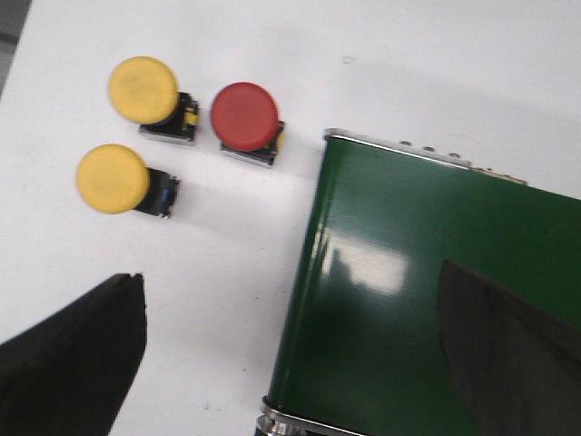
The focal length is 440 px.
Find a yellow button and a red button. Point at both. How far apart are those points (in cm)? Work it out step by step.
Yellow button: at (112, 172), depth ≈ 24.2 cm
Red button: at (245, 113), depth ≈ 24.7 cm
Gap across the image ≈ 7.9 cm
Depth gap = 24.7 − 24.2 = 0.5 cm
Distance = √(gap across the image² + depth gap²) = √(7.9² + 0.5²) = 7.9 cm
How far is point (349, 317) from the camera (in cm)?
24.1
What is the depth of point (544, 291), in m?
0.243
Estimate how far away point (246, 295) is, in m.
0.308
